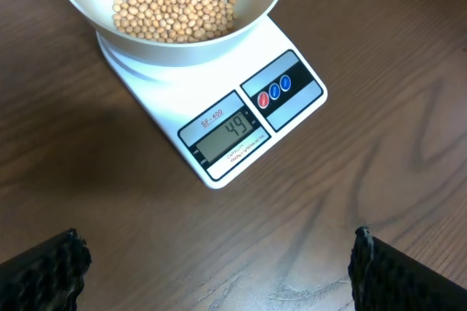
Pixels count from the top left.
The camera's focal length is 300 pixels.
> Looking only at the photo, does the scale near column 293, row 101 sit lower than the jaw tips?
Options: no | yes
no
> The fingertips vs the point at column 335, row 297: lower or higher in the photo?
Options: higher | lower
higher
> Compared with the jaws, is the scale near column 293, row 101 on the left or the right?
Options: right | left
right
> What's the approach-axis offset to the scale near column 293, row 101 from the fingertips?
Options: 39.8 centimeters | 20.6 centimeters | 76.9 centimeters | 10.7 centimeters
20.6 centimeters
